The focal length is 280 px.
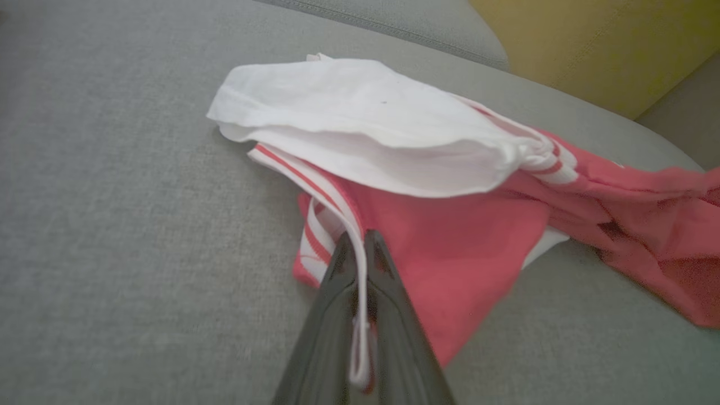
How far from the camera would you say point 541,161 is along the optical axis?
10.1 centimetres

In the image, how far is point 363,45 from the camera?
25.2 centimetres

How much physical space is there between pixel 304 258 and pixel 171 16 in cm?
22.0

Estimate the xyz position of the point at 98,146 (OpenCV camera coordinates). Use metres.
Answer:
(-0.114, -0.030, 0.115)

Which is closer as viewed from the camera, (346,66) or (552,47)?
(346,66)

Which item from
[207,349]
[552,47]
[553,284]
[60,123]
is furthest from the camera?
[552,47]

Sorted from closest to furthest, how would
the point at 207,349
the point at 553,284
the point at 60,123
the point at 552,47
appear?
the point at 207,349, the point at 60,123, the point at 553,284, the point at 552,47

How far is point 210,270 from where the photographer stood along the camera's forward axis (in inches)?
4.01

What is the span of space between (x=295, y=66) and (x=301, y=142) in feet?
0.158

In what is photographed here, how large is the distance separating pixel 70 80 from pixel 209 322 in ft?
0.485

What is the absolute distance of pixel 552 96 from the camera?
13.06 inches

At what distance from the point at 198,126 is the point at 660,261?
0.919 ft

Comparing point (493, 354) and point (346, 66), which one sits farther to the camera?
point (346, 66)

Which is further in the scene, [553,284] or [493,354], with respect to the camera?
[553,284]

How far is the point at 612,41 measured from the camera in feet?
1.486

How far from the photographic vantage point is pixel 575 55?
1.609 feet

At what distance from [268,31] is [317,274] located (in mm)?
212

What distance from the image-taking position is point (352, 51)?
0.771 ft

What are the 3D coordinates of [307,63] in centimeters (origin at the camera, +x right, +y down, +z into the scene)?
(-2.7, -7.7, 13.9)

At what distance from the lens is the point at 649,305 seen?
6.44 inches

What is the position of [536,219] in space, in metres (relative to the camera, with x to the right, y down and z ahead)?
(0.077, 0.002, 0.119)

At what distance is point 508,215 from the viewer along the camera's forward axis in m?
0.121

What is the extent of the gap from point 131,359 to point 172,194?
62mm
